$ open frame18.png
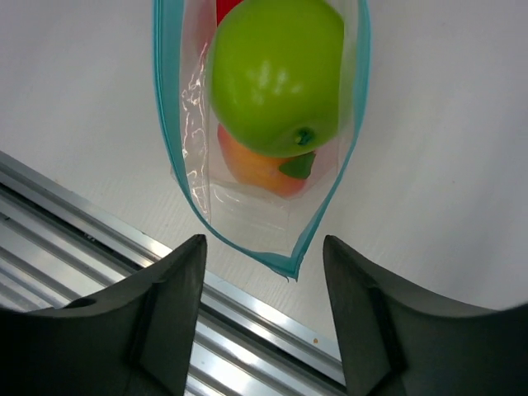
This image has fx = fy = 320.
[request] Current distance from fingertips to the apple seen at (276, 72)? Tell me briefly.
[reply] Close to 7.4cm.
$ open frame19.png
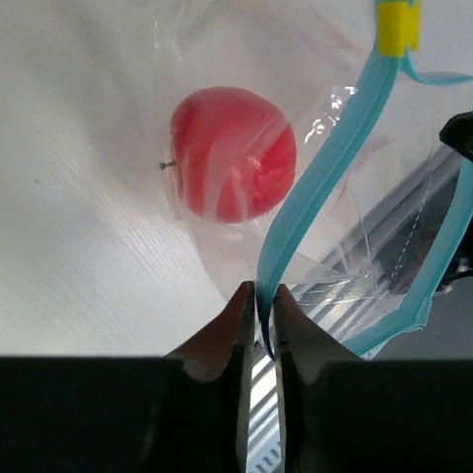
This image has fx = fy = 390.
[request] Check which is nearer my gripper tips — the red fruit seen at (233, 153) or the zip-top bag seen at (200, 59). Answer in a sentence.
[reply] The red fruit, it's closer.
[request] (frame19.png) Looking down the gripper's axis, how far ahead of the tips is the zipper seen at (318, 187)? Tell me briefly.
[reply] 1.4cm.
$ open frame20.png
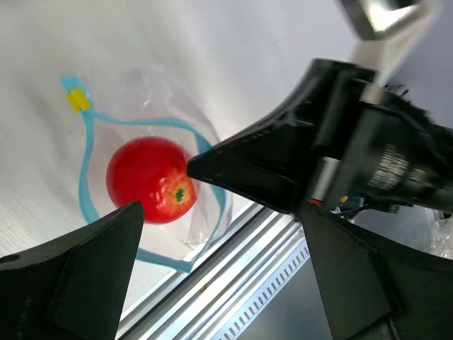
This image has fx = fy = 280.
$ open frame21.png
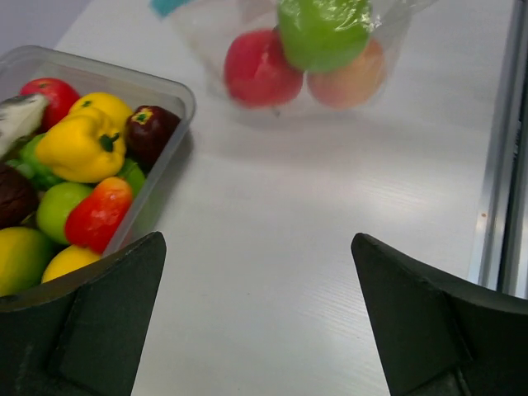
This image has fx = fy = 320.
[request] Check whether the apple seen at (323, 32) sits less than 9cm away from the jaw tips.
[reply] no
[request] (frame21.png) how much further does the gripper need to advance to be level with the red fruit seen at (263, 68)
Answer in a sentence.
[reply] It's 20.7cm.
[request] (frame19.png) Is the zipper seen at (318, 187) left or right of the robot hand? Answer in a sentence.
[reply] It's right for the zipper seen at (318, 187).
